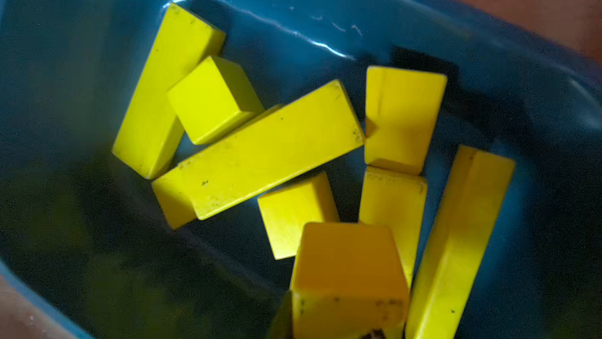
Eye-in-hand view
Which has less clearance from the photo's bottom edge, the yellow building blocks or the short yellow block seen at 347,269?
Answer:
The short yellow block.
Scanning this photo from bottom to top, which do you reach first, the yellow building blocks or the short yellow block seen at 347,269?
Answer:
The short yellow block.
